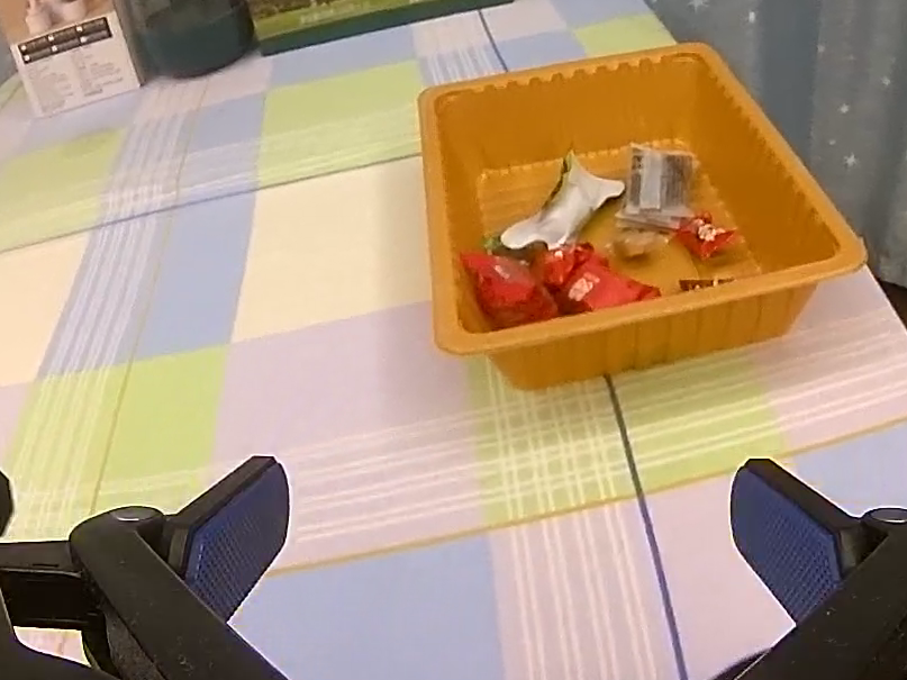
Straight-line distance, the shallow orange plastic tray @ (497, 138) to the red candy @ (509, 290): 19.6 cm.
In camera coordinates, the shallow orange plastic tray has a depth of 60.7 cm.
The breadth of the shallow orange plastic tray is about 21.7 cm.
The red candy @ (509, 290) appears at a camera distance of 44.2 cm.
